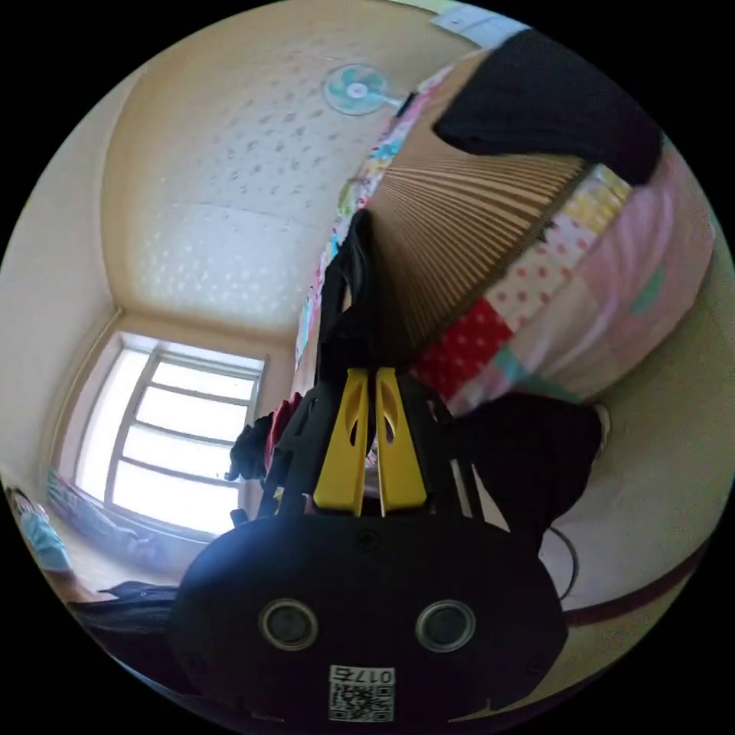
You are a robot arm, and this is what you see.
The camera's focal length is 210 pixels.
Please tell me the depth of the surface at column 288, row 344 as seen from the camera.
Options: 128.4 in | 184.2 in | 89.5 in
89.5 in
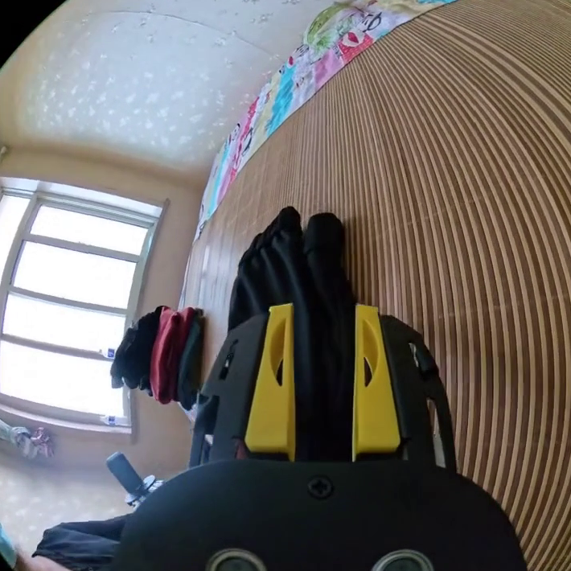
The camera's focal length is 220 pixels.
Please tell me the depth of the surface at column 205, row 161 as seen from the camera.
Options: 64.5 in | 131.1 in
64.5 in
